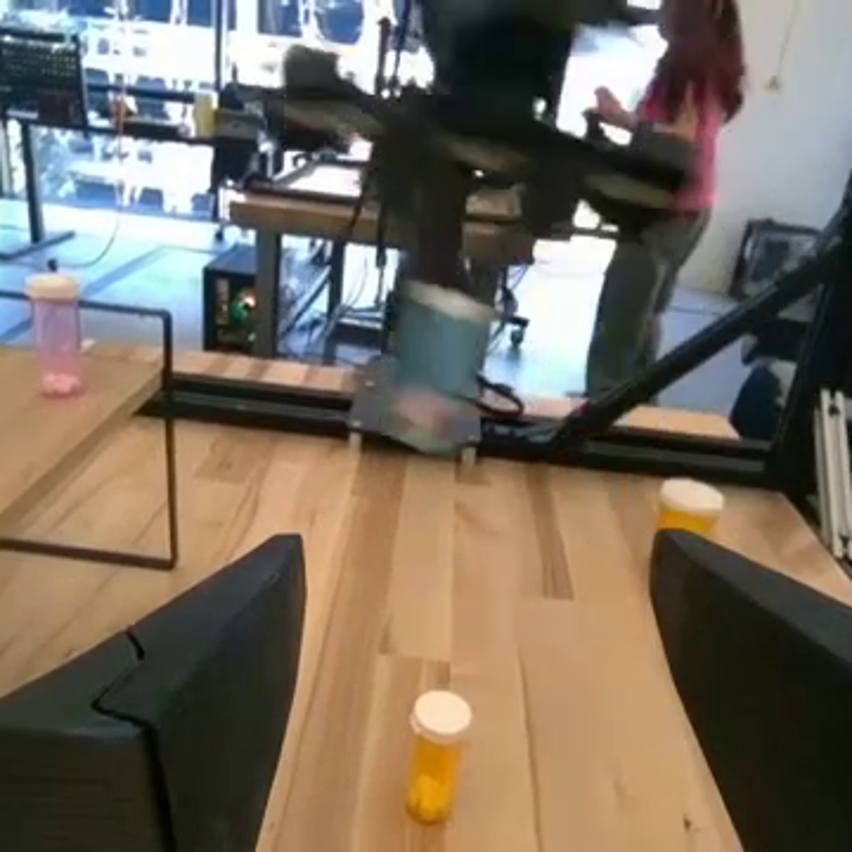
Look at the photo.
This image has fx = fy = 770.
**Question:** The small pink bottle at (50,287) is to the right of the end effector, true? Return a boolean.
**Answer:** False

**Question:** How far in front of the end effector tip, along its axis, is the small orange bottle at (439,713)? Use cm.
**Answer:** Around 18.8 centimetres forward.

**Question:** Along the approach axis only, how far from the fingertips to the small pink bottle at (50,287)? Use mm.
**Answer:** 297 millimetres ahead.

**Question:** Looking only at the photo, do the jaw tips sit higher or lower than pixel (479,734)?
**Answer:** The jaw tips are higher in the photo.

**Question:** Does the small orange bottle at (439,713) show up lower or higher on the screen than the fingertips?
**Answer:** In the image, the small orange bottle at (439,713) appears lower than the fingertips.

